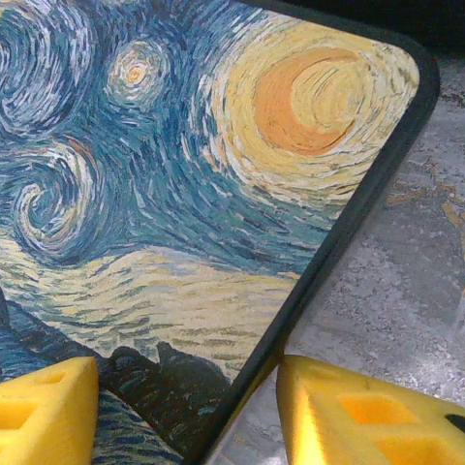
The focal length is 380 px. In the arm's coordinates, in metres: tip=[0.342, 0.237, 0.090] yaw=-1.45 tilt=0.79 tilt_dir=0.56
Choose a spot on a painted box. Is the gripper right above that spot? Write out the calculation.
Painted box: pixel (116, 194)
Spot straight below the gripper: (189, 376)
Gap right in the image ≈ -0.015 m
Gap up in the image ≈ 0.047 m
Image right, in the arm's axes = (cos(yaw), sin(yaw)) = (cos(-1.45), sin(-1.45)) = (0.121, -0.993)
Image up, in the arm's axes = (-sin(yaw), cos(yaw)) = (0.993, 0.121)
Move = gap right × image right + gap up × image up = -0.015 × (0.121, -0.993) + 0.047 × (0.993, 0.121) = (0.045, 0.021) m
Target = tip + move = (0.342, 0.237) + (0.045, 0.021) = (0.387, 0.258) m
Length of the move = √(0.045² + 0.021²) = 0.050 m
Lined up (within 0.02 m)? 0.050 ≥ 0.02, so no
